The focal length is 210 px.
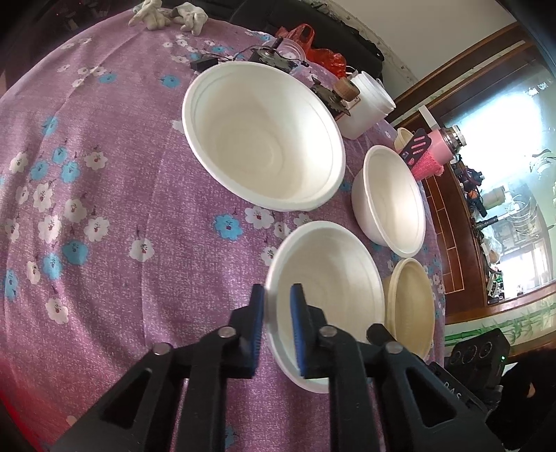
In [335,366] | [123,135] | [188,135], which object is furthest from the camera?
[123,135]

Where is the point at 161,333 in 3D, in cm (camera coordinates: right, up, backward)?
(-7.7, -6.7, -11.6)

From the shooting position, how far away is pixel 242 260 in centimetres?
16.5

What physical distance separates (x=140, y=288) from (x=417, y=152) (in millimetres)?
429

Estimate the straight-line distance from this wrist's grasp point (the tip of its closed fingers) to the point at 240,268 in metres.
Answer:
0.04

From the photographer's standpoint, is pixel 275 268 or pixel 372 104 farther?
pixel 372 104

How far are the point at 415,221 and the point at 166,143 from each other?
1.104ft

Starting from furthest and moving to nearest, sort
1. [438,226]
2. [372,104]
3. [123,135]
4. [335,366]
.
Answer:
[438,226], [372,104], [123,135], [335,366]

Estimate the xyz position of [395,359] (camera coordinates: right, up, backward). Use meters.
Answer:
(0.043, -0.045, -0.058)

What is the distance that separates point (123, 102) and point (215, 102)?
108 millimetres

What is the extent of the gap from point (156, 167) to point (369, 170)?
23.4 centimetres

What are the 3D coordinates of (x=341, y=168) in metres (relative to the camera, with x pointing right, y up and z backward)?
(0.058, 0.060, -0.183)

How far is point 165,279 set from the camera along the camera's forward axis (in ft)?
0.43

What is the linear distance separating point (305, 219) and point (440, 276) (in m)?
0.39

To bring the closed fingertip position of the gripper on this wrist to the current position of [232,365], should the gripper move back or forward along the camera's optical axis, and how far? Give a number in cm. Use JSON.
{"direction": "back", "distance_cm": 6.5}

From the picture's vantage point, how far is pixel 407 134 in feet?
1.57

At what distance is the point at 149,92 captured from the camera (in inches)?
6.35

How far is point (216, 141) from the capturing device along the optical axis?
172mm

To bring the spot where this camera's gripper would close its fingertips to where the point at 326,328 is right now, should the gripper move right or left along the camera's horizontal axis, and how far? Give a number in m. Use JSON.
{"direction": "right", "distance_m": 0.021}

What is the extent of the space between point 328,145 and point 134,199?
0.18 metres

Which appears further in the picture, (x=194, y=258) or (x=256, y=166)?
(x=256, y=166)

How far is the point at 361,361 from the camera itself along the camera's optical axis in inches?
2.37

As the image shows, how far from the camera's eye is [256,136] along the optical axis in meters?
0.20

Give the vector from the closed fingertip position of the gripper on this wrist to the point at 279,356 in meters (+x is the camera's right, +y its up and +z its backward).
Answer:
(0.001, -0.035, 0.022)

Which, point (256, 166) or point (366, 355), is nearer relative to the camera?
point (366, 355)

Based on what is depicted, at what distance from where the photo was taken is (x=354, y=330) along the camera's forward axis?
0.17 m

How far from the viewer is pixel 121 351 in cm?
9.6
